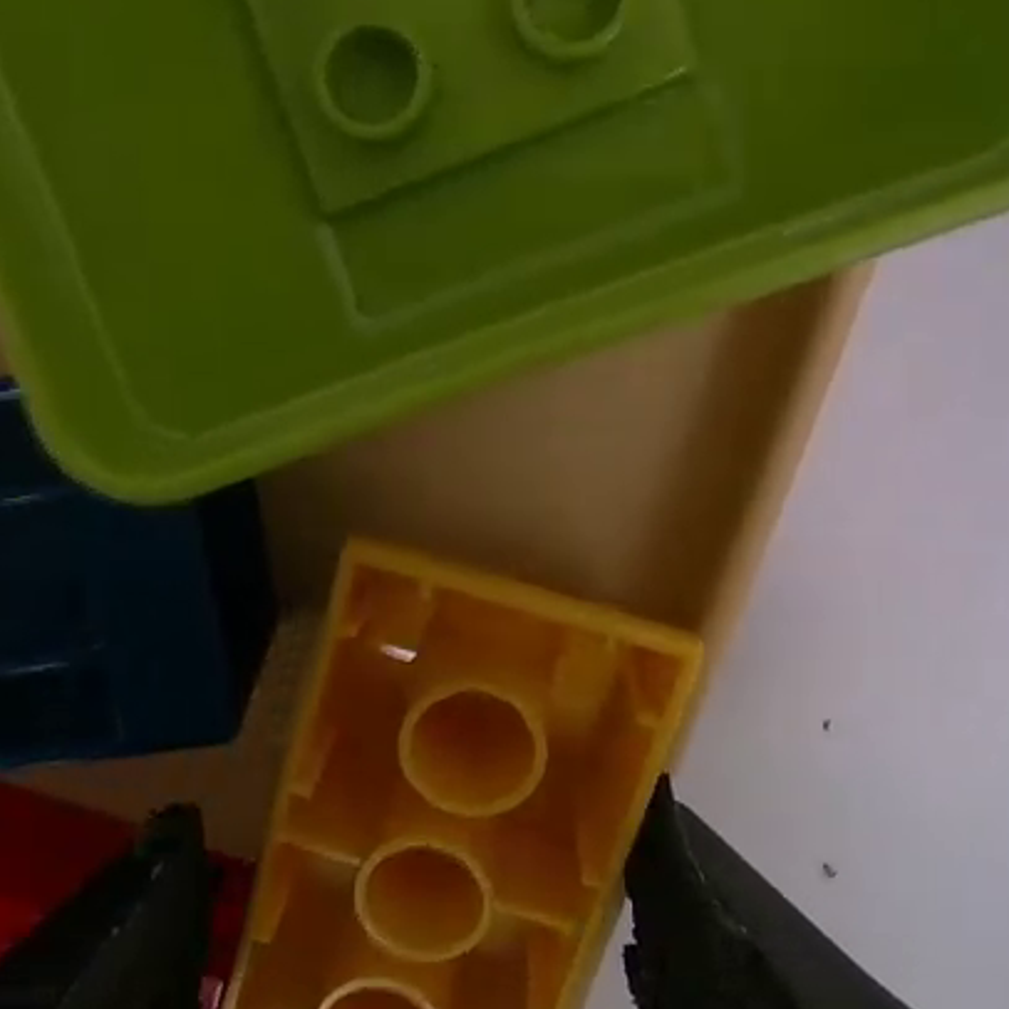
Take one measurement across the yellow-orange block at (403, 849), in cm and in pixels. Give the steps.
Real size ≈ 3.3 cm
Edges: (276, 814), (615, 908)
Size in pixels = √((615 - 276)² + (908 - 814)²) = 352 px
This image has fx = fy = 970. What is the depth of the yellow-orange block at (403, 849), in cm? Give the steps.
Distance from the camera = focal length × real size / size in pixels = 970 × 3.3 / 352 = 9.1 cm
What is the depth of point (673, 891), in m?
0.081
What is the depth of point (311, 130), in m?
0.074
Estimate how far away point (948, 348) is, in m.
0.098
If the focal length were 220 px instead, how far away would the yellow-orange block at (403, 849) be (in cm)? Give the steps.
Distance from the camera = focal length × real size / size in pixels = 220 × 3.3 / 352 = 2.1 cm
